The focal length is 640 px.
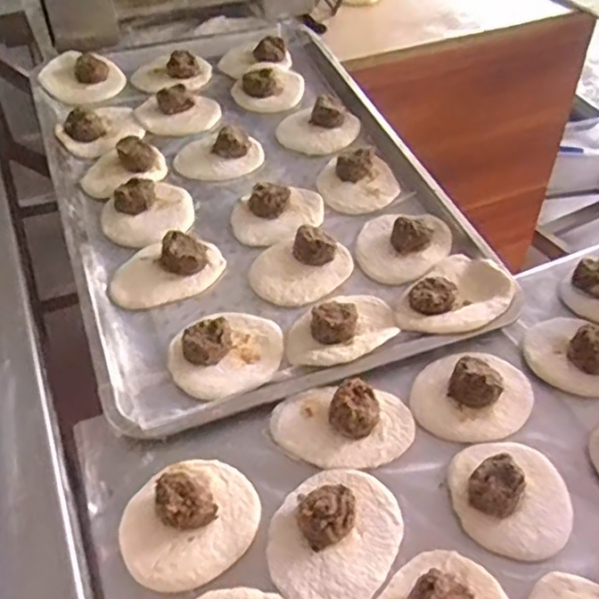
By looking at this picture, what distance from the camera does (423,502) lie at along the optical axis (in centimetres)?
47.1

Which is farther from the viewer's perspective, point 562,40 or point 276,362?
point 562,40

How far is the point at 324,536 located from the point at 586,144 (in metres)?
1.611

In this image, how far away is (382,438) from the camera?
0.501 meters

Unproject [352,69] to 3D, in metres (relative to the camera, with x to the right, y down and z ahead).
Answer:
(0.077, -0.337, 0.932)

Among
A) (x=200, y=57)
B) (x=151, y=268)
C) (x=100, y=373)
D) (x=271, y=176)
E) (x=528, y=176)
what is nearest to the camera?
(x=100, y=373)

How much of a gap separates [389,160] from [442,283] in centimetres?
22.7

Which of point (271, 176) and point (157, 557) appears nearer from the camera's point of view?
point (157, 557)

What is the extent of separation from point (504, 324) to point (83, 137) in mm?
512

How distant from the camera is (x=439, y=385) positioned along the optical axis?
53.9cm

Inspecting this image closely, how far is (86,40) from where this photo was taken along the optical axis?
2.868ft

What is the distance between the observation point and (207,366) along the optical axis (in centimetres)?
54.8

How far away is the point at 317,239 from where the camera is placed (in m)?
0.628

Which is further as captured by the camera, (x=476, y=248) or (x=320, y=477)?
(x=476, y=248)

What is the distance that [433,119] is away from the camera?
1110mm

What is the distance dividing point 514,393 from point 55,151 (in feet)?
1.829

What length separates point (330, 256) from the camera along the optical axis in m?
0.631

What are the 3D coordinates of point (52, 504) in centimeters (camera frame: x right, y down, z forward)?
(-16.6, 13.7, 42.8)

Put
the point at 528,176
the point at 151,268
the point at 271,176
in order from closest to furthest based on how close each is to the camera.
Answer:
the point at 151,268 < the point at 271,176 < the point at 528,176

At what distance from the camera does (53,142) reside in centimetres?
73.2

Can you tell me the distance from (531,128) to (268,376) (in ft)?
2.811

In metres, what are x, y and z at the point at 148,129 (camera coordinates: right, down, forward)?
(-0.185, -0.207, 0.780)

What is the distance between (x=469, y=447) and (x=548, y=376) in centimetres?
11.0
